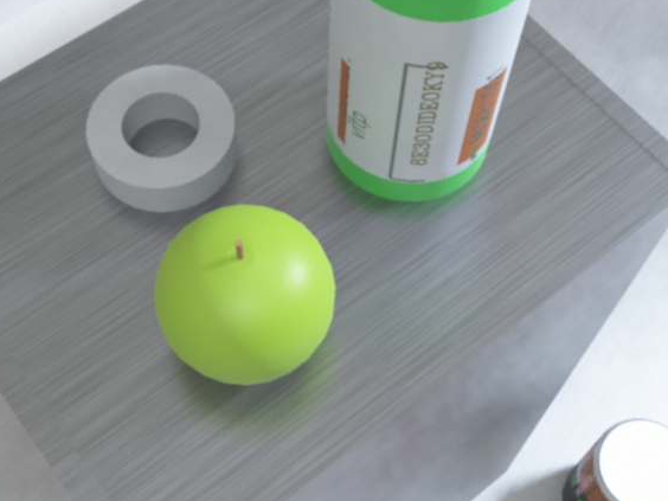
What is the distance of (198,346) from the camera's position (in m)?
0.349

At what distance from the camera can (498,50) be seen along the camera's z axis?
1.151 ft

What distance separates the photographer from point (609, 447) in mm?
742

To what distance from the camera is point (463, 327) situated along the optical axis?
1.319ft

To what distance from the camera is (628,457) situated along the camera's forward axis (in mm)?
739

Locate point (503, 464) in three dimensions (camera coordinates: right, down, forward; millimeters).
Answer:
(129, 163, 786)

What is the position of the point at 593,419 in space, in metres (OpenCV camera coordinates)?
(0.218, 0.142, 0.866)

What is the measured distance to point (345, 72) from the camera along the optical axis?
375 millimetres

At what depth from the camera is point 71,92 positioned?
0.448 metres

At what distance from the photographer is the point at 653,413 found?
0.870 meters

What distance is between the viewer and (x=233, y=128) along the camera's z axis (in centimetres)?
41.9

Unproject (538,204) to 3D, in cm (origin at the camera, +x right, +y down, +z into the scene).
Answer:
(8.5, -1.9, 42.8)
